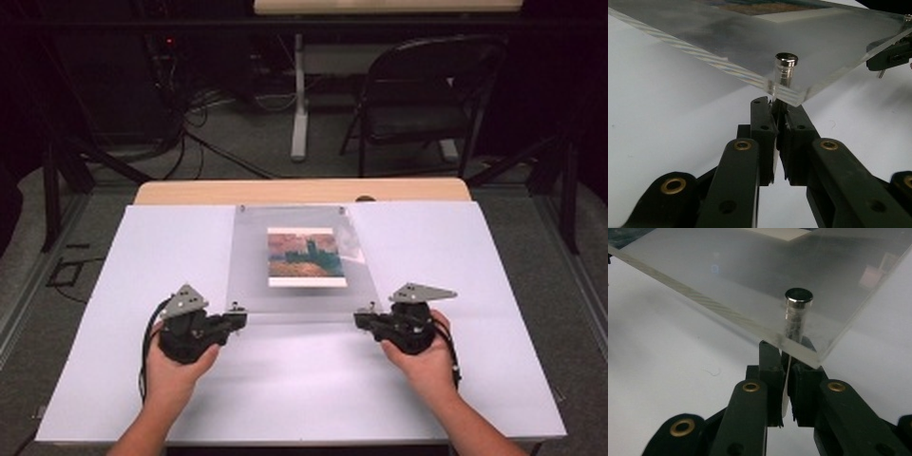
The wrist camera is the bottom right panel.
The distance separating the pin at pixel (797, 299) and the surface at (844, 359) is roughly 0.099 metres.
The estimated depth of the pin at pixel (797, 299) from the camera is 0.067 metres.
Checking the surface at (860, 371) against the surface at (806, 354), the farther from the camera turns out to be the surface at (860, 371).
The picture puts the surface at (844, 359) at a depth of 0.149 metres.
